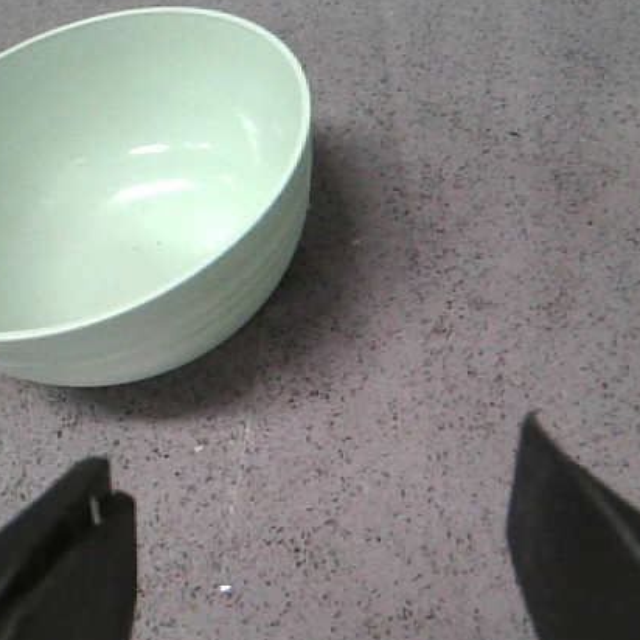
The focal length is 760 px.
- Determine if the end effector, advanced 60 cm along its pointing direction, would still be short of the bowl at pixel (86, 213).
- No.
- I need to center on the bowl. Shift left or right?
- Left.
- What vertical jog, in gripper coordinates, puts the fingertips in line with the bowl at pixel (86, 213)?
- 3.0 cm down.
